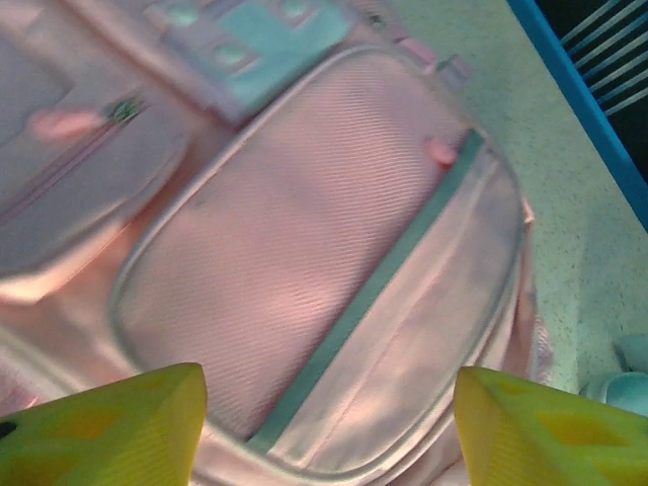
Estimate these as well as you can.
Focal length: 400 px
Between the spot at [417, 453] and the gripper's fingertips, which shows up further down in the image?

the spot at [417, 453]

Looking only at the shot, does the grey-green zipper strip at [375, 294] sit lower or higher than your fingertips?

higher

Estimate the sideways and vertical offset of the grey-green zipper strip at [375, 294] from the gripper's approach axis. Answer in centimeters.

right by 2.1 cm and down by 3.4 cm

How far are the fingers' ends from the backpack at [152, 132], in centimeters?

about 16.1 cm

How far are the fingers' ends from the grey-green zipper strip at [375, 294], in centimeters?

about 9.8 cm

